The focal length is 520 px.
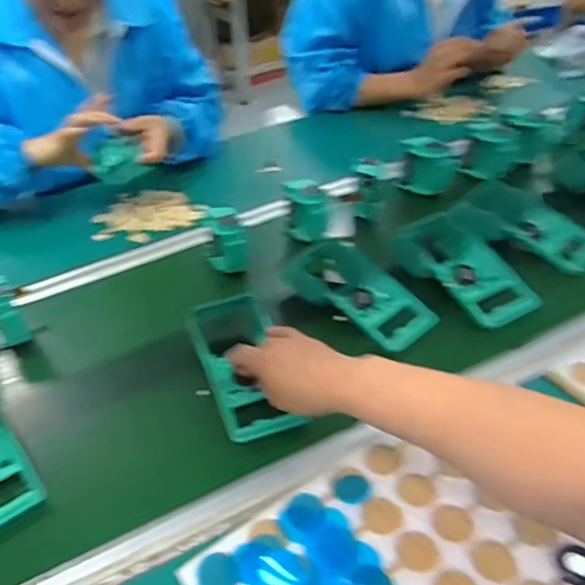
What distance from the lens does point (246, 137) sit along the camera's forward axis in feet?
4.437

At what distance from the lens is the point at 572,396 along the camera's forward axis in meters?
0.554

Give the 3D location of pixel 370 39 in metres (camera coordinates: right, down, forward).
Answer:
(0.157, -0.531, 1.252)

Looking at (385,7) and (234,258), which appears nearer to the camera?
(234,258)

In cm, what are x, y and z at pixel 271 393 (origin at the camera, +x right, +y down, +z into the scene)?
(-2.1, 9.3, 46.2)

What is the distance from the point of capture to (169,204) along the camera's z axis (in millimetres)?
909

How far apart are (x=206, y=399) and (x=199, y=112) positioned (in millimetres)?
681

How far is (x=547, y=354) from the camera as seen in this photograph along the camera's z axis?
0.604m

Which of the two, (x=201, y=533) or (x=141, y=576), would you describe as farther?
(x=201, y=533)

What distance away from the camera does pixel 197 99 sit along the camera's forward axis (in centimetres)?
106.2

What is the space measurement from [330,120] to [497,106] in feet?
1.185

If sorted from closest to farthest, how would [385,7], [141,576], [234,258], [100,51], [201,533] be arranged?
[141,576] < [201,533] < [234,258] < [100,51] < [385,7]

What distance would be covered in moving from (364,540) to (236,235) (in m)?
0.450

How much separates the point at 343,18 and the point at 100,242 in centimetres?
74.6

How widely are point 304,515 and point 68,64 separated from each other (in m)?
0.868

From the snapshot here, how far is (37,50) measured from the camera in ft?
2.993

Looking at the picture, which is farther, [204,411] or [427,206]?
[427,206]

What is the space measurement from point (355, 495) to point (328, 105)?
1.005m

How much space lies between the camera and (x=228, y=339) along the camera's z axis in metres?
0.727

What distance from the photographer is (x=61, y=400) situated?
567 millimetres

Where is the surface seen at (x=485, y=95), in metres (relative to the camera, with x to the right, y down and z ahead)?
(0.418, -0.422, 1.292)

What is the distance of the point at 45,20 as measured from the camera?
2.900 ft

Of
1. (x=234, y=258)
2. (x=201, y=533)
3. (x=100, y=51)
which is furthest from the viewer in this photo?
(x=100, y=51)
